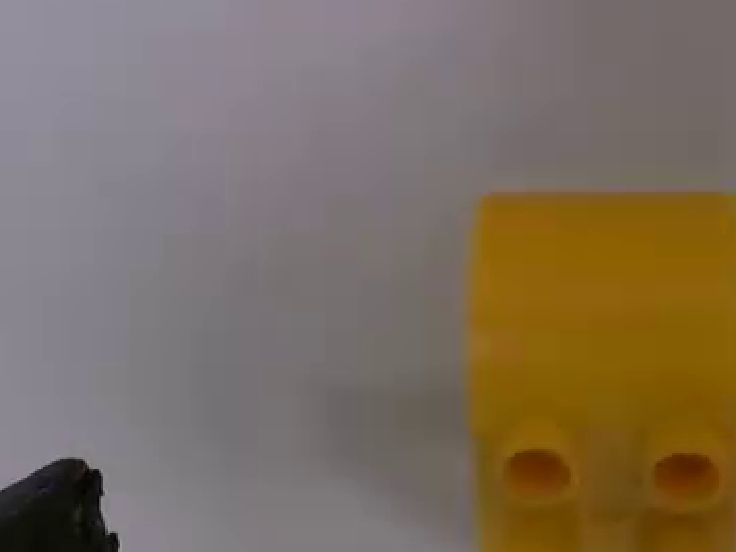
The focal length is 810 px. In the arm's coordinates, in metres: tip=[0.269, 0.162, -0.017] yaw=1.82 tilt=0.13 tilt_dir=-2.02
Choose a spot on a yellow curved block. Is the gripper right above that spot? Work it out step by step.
Yellow curved block: pixel (612, 406)
Where the gripper would land: (498, 503)
Offset right in the picture ~ 0.012 m
Offset up in the picture ~ 0.016 m
Picture right, in the arm's axes = (cos(yaw), sin(yaw)) = (cos(1.82), sin(1.82)) = (-0.247, 0.969)
Picture up, in the arm's axes = (-sin(yaw), cos(yaw)) = (-0.969, -0.247)
Move = offset right * picture right + offset up * picture up = 0.012 * (-0.247, 0.969) + 0.016 * (-0.969, -0.247) = (-0.018, 0.008) m
Goal = tip + move = (0.269, 0.162) + (-0.018, 0.008) = (0.251, 0.170) m
Distance to move = sqrt((-0.018)**2 + 0.008**2) = 0.01970 m
Lined up (within 0.02 m)? 0.01970 < 0.02, so yes
